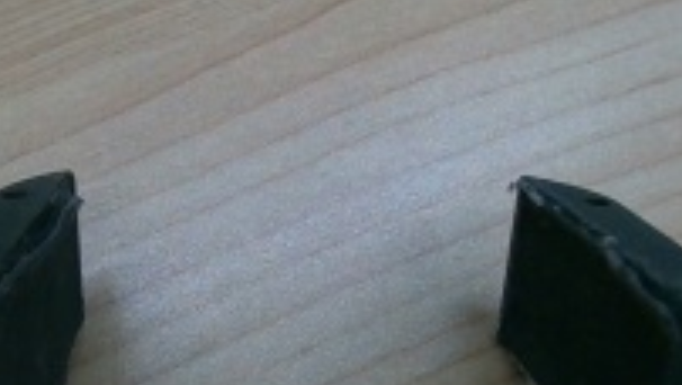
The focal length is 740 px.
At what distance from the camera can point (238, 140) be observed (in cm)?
12.1

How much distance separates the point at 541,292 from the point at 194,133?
62 mm

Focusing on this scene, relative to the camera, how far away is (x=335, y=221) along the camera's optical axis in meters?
0.116

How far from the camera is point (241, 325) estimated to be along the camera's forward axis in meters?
0.105

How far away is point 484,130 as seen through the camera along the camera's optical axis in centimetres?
12.8

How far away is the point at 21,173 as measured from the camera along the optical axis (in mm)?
112

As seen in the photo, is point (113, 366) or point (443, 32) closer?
point (113, 366)

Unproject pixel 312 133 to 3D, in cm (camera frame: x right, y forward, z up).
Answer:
(-0.5, 12.4, 1.0)

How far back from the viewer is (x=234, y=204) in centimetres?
11.5

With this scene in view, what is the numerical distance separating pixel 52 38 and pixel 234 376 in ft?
0.229

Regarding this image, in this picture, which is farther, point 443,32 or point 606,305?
point 443,32

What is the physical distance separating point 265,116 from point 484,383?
0.177ft

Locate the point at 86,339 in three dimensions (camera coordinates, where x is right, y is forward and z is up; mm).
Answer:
(-36, 101, -21)

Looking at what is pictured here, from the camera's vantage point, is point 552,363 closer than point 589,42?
Yes

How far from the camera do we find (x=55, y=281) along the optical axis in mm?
81

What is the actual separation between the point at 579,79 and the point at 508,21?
1.7 cm

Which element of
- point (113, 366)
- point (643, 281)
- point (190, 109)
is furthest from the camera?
point (190, 109)

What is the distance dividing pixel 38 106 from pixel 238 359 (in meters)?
0.056

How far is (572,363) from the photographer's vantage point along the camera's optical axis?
0.262 feet

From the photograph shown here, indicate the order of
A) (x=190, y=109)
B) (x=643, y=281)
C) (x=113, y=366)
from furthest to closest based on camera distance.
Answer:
(x=190, y=109) > (x=113, y=366) > (x=643, y=281)

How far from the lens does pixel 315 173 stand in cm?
12.0

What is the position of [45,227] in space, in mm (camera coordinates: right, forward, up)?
(-34, 79, -4)
